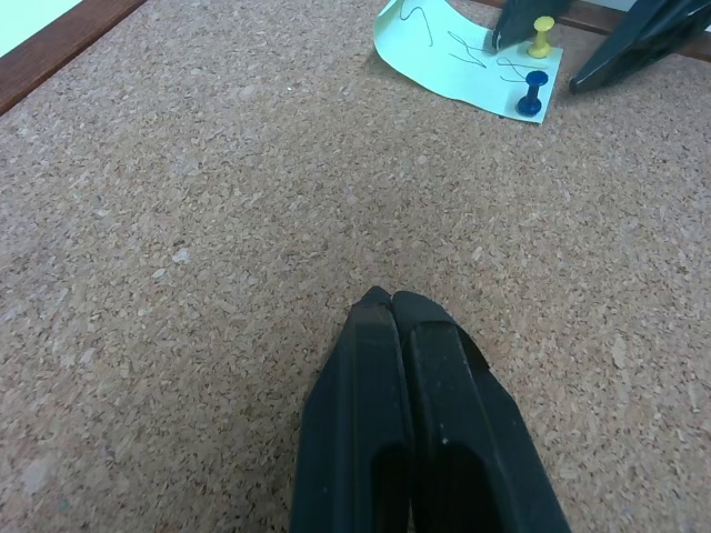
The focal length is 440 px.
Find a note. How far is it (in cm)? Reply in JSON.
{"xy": [446, 52], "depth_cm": 16.3}
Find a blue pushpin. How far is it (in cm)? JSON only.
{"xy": [529, 104], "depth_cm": 14.5}
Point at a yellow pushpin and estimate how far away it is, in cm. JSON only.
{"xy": [539, 50], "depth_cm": 16.2}
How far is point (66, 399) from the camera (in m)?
0.091
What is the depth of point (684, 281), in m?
0.116
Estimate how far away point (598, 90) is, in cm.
15.8
